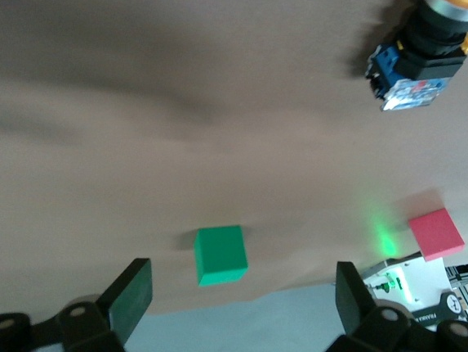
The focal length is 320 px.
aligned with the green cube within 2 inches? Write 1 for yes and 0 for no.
0
